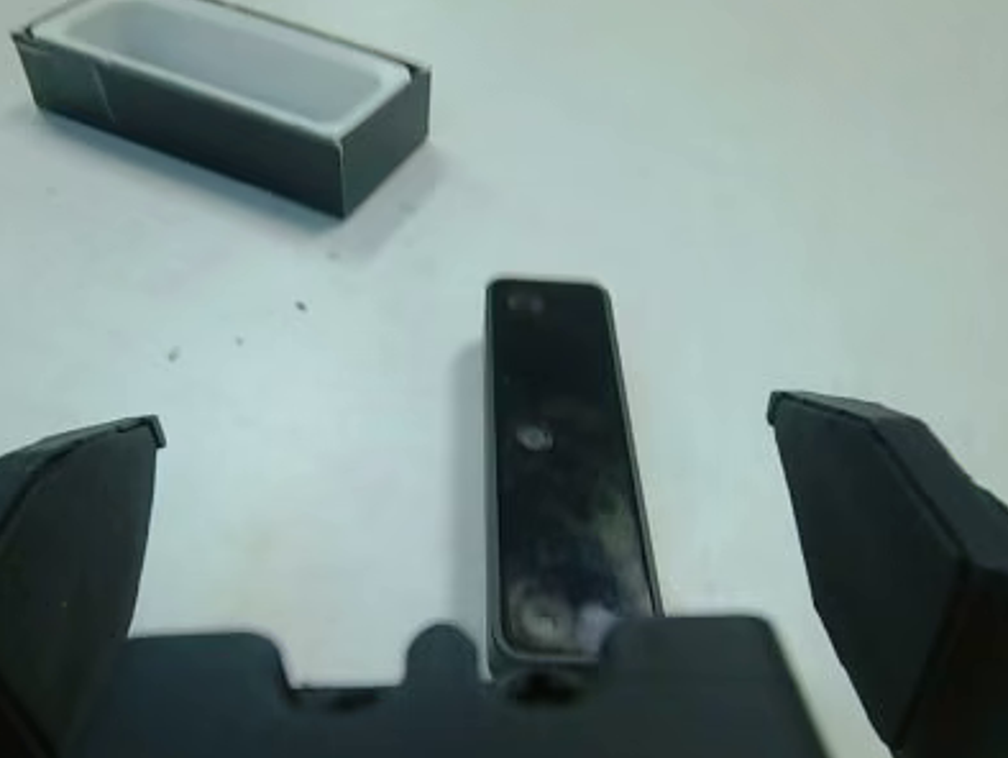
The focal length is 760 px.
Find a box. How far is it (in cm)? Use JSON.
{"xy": [249, 72], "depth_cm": 21.7}
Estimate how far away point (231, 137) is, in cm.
19.8
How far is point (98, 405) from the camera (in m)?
0.156
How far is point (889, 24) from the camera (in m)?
0.307
